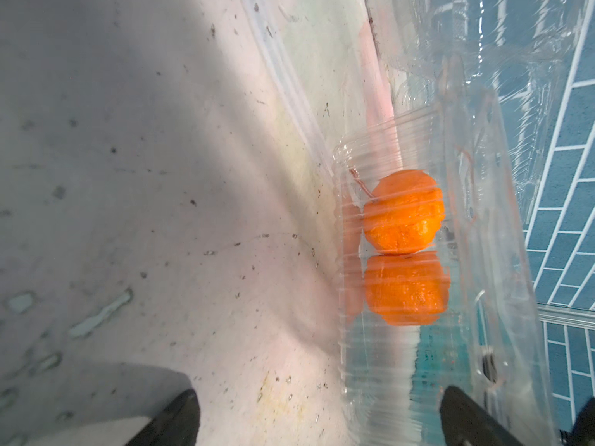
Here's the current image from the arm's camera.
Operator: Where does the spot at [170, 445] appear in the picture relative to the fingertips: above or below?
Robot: In the picture, the spot at [170, 445] is below the fingertips.
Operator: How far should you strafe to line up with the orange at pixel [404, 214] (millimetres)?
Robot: To line the gripper up with the orange at pixel [404, 214], it needs to move 49mm to the right.
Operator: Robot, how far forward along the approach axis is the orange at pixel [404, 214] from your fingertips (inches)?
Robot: Only counting the approach direction, the orange at pixel [404, 214] is forward of the fingertip plane by 3.2in.
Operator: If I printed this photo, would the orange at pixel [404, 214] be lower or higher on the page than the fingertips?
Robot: The orange at pixel [404, 214] is higher in the photo.
